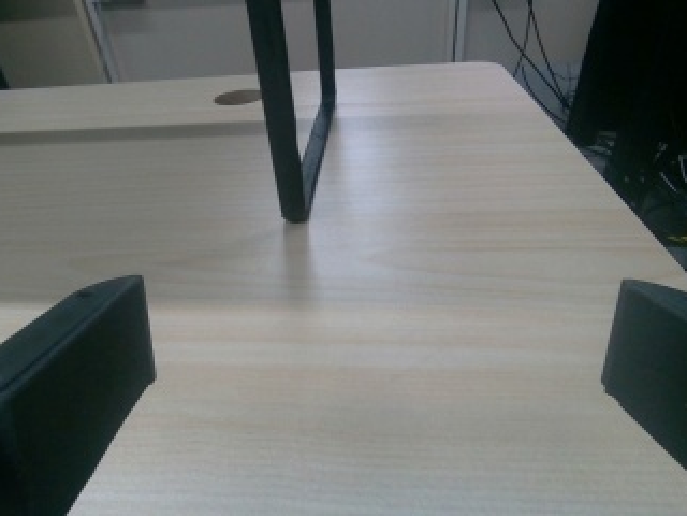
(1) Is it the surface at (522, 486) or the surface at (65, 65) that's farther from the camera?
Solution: the surface at (65, 65)
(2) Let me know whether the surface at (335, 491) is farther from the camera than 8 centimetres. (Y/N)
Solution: Y
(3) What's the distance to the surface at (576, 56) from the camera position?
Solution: 140.9 centimetres
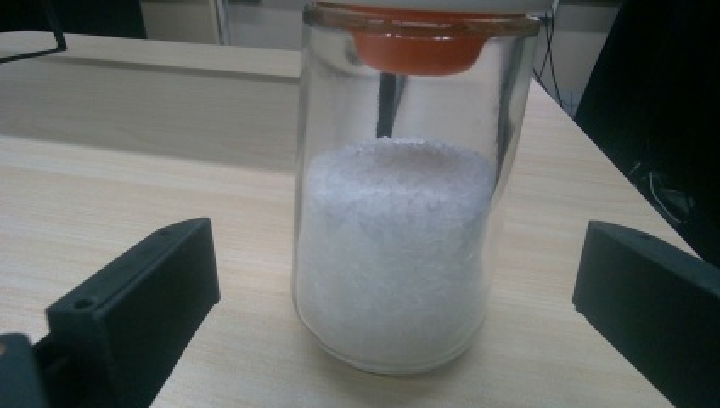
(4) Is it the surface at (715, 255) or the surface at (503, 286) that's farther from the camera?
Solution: the surface at (715, 255)
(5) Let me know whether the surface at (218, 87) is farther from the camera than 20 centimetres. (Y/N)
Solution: Y
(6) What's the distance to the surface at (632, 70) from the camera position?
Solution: 105.4 centimetres
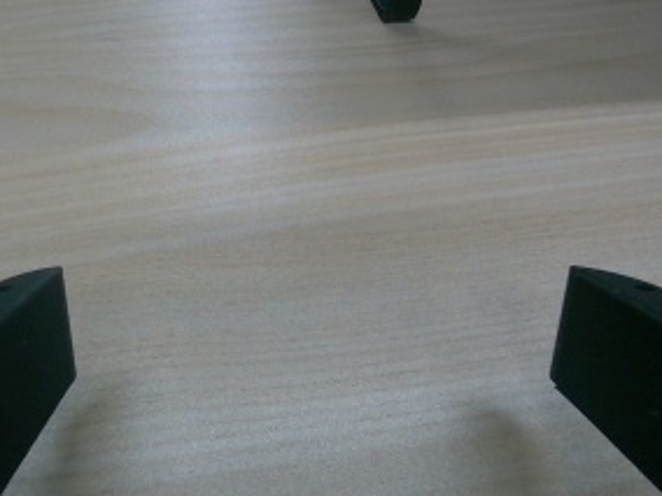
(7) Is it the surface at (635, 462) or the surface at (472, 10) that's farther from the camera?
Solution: the surface at (472, 10)
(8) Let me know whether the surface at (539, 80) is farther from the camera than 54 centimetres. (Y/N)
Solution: N
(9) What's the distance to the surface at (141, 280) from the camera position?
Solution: 15.5 centimetres
